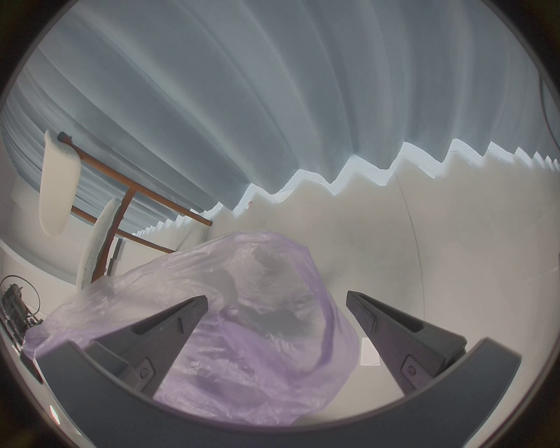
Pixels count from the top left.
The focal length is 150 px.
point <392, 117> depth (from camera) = 10 inches
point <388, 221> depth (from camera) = 13 inches
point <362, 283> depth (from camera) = 13 inches
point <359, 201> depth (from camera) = 15 inches
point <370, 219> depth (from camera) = 14 inches
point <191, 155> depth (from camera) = 16 inches
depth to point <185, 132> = 14 inches
